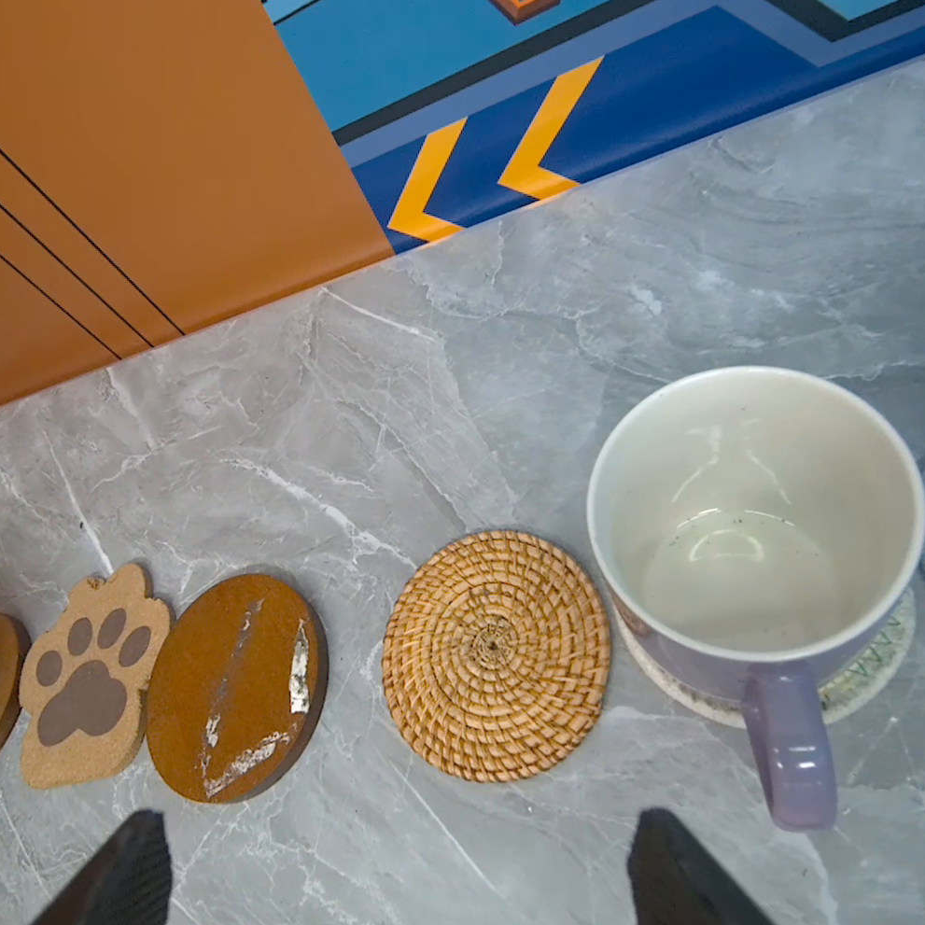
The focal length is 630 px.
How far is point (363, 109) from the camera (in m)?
0.387
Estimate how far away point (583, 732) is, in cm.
25.3
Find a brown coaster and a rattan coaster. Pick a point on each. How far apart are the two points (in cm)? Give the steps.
Brown coaster: at (240, 665), depth ≈ 33.0 cm
Rattan coaster: at (496, 661), depth ≈ 28.2 cm
Difference across the image ≈ 12.8 cm
Depth difference = 33.0 - 28.2 = 4.8 cm
Total distance = sqrt(difference across the image^2 + depth difference^2) = sqrt(12.8^2 + 4.8^2) = 13.7 cm
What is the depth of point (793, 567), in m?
0.241
